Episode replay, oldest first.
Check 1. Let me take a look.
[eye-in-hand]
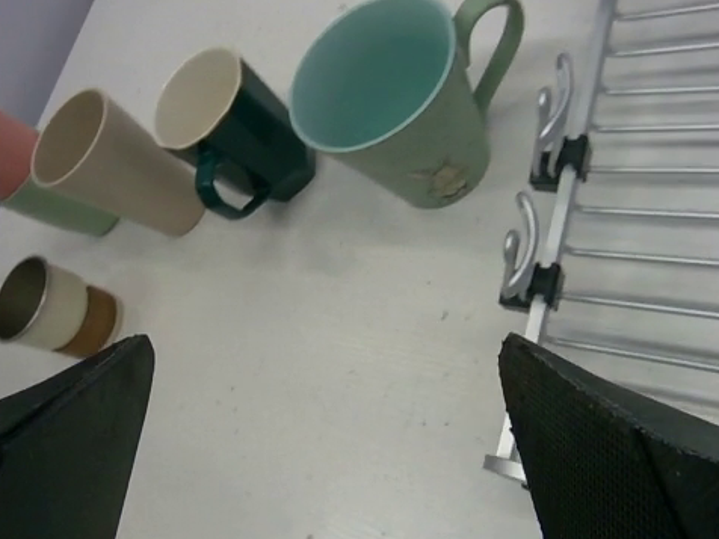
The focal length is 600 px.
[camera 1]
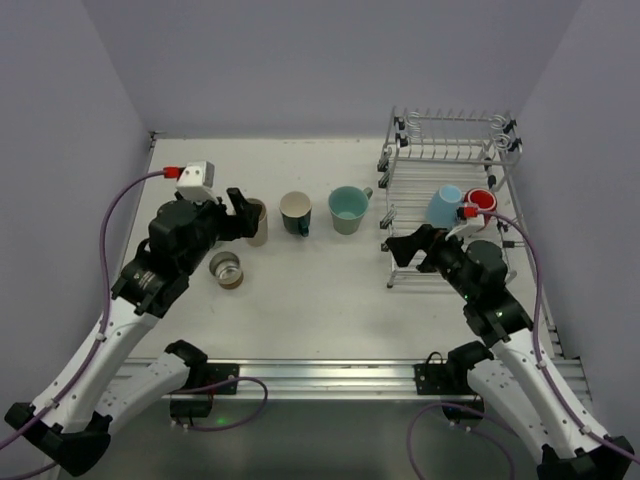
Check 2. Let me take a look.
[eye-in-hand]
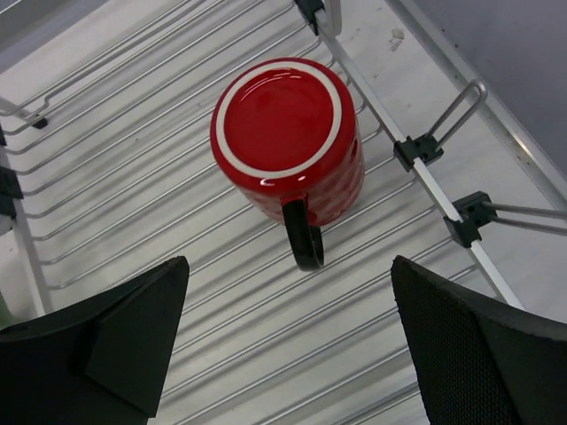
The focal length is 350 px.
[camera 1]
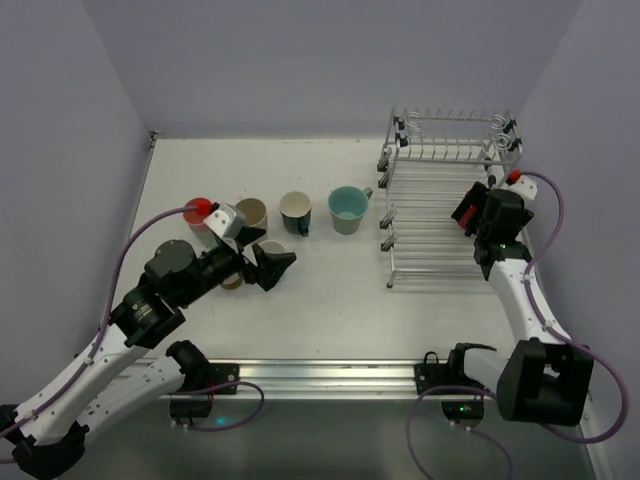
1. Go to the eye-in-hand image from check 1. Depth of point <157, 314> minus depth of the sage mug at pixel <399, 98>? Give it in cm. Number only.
10
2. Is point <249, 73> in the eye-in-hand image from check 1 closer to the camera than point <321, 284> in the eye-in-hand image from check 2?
no
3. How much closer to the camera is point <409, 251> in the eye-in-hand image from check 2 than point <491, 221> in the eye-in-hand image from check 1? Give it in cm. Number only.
10
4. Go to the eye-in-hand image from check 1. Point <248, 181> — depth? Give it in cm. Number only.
44
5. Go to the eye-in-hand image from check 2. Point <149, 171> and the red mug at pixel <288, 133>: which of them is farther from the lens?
point <149, 171>
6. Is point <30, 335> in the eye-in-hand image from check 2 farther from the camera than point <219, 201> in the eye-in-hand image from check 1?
no
